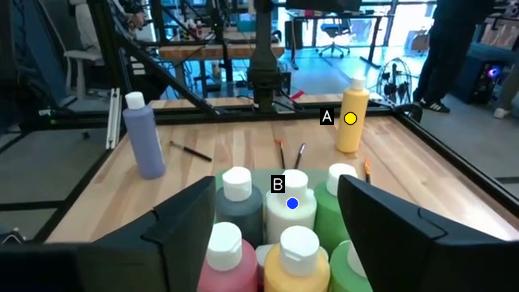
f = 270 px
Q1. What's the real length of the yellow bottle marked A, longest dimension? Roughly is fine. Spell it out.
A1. One hundred sixty millimetres

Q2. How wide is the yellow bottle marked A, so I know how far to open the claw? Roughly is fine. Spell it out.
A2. Forty-eight millimetres

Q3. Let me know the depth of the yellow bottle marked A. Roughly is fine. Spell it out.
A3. Five hundred forty-one millimetres

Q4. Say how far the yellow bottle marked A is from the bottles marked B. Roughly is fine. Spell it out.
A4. Three hundred fifty-three millimetres

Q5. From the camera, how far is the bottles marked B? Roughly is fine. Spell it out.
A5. Two hundred forty-four millimetres

